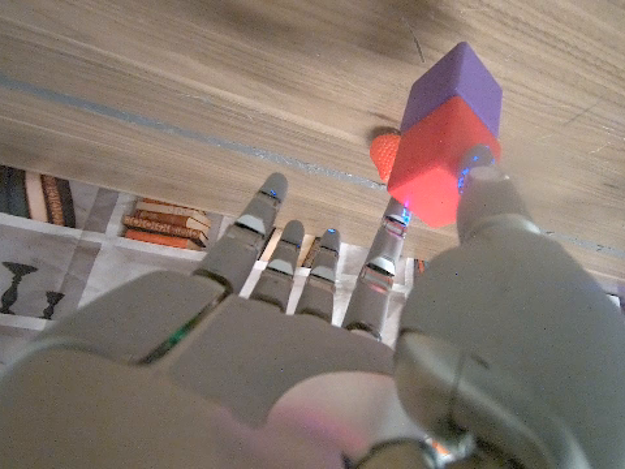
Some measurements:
Please tell me the depth of the spot at pixel 180,244 as seen from the camera. Use inches. Just the number. 23.4
Report the point-to-point distance between the spot at pixel 120,239 and the spot at pixel 34,323. Use inches. Just the number. 6.6
Give me the depth of the spot at pixel 120,239. Use inches. Just the number. 23.2
The spot at pixel 347,138 and the spot at pixel 533,43: which one is nearer to the camera? spot at pixel 533,43
I'm trying to figure out if the spot at pixel 107,164 or the spot at pixel 30,21 is closer to the camera. Which? spot at pixel 30,21
How far off is the spot at pixel 34,323 from whoever took this picture? Use inches. Just the number. 21.1
How much distance lies between the spot at pixel 533,43 and the spot at pixel 347,138, point to point? Use inches. Just the number. 7.1
Distance, the spot at pixel 107,164 to the spot at pixel 180,244? Use inches. Just the number. 6.5
